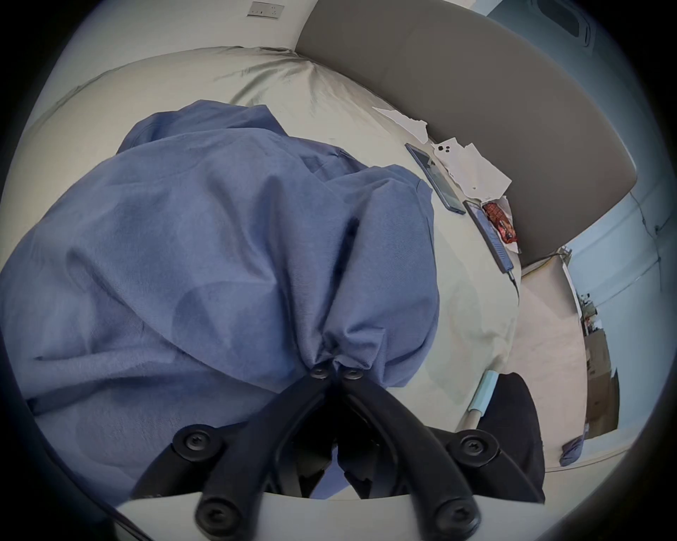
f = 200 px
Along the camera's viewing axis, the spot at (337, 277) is 113 millimeters out.
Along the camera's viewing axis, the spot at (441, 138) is 438 millimeters out.
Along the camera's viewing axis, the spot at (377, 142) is 274 millimeters out.
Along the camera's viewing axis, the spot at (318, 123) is 229 millimeters out.
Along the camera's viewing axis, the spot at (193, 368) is 85 millimeters out.
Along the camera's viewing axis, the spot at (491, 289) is 242 millimeters out.
